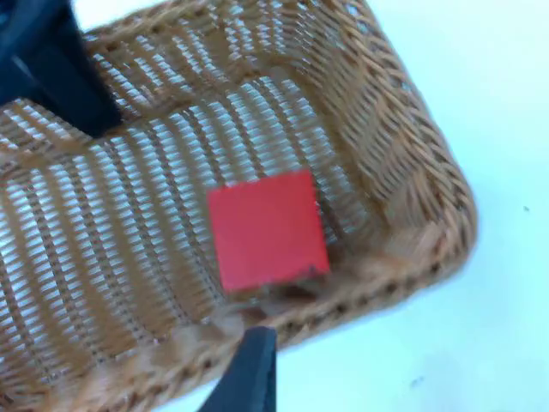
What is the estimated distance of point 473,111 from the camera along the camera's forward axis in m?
0.474

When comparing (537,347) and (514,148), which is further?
(514,148)

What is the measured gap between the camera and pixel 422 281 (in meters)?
0.243

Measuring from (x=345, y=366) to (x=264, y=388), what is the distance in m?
0.349

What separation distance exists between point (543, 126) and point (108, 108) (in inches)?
14.72

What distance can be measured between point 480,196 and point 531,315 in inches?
4.12

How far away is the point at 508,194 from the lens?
45.1 cm

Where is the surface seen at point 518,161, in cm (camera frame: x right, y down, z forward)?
(21.3, -5.1, 45.9)

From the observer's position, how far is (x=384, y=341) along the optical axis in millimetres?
421

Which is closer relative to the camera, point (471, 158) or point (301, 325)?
point (301, 325)

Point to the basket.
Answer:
(417, 190)

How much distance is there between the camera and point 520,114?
18.54 inches

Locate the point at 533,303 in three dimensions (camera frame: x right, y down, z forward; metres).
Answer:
(0.209, 0.066, 0.424)

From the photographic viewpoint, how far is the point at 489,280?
1.413 feet

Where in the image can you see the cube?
[267, 230]

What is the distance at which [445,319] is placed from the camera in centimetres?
42.3

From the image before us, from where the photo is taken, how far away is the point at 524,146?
462 millimetres

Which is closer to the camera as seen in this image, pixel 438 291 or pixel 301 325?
pixel 301 325

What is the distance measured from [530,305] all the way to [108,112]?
34.9cm
